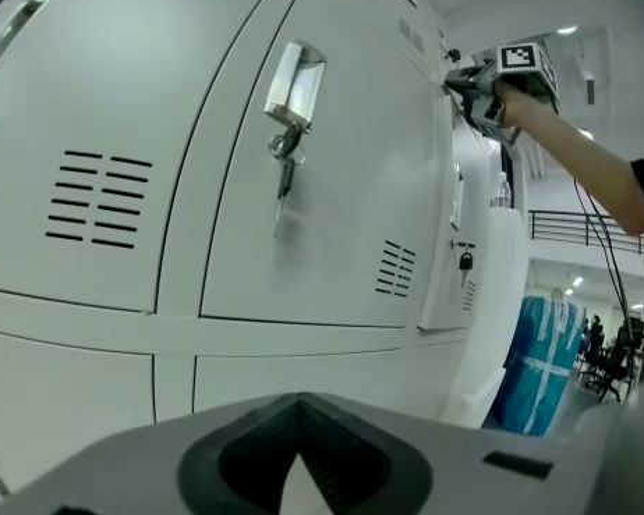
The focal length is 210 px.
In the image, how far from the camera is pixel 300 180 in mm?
174

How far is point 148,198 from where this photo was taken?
0.360 feet

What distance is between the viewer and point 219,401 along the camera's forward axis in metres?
0.136

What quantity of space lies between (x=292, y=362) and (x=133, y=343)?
13.3 cm

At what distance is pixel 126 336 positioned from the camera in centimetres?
9.9

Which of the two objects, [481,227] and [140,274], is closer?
[140,274]

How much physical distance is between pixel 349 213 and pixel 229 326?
149mm

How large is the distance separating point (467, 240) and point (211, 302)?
43.4 cm

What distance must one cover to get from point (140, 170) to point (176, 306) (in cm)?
9.6

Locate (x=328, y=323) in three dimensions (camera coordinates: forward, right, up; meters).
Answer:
(0.198, 0.007, -0.064)

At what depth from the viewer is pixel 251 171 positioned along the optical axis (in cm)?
15.0

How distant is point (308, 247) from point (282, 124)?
0.107 m

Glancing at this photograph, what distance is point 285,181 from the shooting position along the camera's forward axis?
0.128m

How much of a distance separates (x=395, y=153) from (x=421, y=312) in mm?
223

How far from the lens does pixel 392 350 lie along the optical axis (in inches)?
10.48

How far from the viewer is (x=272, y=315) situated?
0.164 metres

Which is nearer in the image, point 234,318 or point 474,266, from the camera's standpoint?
point 234,318

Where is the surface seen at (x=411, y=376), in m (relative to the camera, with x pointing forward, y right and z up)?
(0.310, 0.157, -0.194)

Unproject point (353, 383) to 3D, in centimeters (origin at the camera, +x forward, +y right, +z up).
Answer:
(22.6, 4.1, -15.0)

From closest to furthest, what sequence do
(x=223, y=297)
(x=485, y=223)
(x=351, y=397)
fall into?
(x=223, y=297) → (x=351, y=397) → (x=485, y=223)

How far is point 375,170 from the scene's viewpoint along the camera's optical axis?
0.228 m

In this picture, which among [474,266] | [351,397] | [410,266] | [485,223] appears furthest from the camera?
[485,223]

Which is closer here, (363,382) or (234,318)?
(234,318)
